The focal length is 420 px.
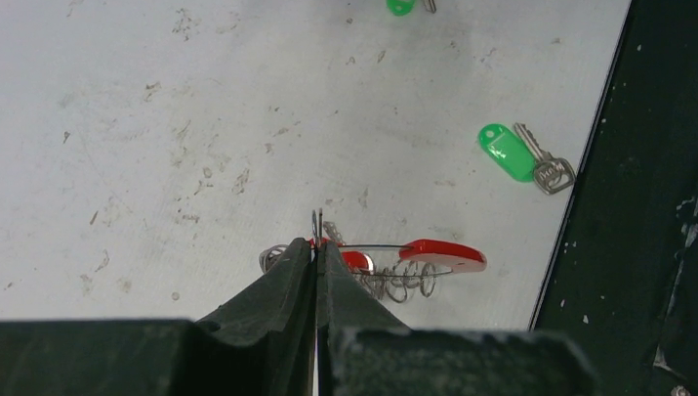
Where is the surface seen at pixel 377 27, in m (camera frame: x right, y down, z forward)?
(0.022, -0.136, 0.339)

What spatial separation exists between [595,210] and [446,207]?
9.1 cm

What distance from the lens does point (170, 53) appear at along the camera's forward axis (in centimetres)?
37.9

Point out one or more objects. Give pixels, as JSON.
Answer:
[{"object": "keyring", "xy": [408, 271]}, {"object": "red sleeve", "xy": [441, 253]}]

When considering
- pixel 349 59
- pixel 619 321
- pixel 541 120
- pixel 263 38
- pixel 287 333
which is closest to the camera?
pixel 287 333

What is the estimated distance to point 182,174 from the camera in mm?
344

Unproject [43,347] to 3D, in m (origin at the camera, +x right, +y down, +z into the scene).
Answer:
(-0.023, 0.011, 0.031)

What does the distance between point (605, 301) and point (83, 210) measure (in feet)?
1.318

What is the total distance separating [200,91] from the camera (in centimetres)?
36.1

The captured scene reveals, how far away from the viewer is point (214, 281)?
315 mm

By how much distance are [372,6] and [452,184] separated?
6.42 inches

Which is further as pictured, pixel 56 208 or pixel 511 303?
pixel 56 208

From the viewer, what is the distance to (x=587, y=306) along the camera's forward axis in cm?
26.0

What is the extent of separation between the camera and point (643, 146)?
0.276m

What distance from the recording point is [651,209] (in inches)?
10.47

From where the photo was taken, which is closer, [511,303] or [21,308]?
[511,303]

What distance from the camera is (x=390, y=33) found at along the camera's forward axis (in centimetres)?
33.5

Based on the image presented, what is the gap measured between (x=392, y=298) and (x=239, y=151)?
0.547 feet
